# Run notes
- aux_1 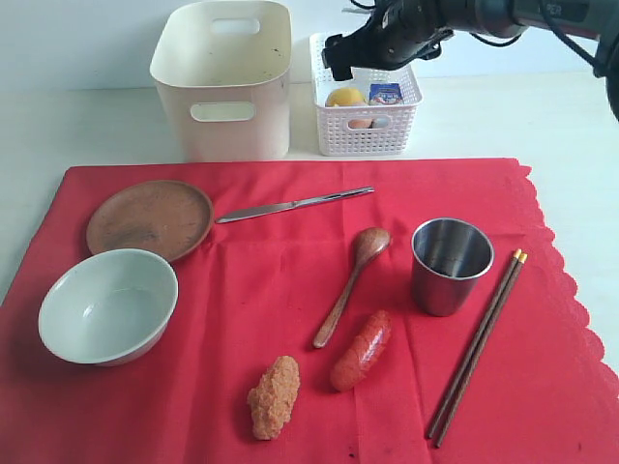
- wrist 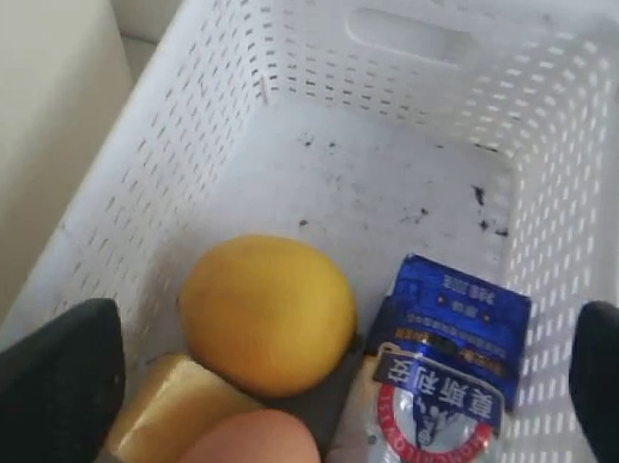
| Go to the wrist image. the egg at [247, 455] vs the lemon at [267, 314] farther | lemon |
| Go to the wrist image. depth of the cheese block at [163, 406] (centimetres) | 18 |
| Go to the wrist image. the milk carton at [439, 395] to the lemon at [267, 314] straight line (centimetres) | 6 |
